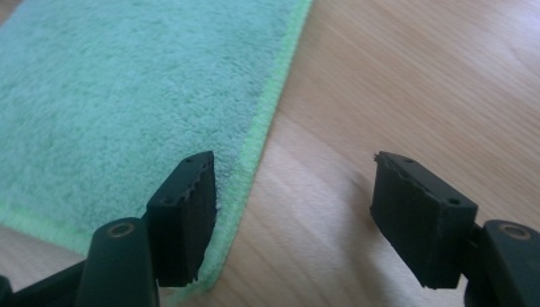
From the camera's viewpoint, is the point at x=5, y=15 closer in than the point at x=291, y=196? nope
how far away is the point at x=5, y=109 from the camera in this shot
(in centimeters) 10.6 centimeters
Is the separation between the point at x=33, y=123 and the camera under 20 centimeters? yep
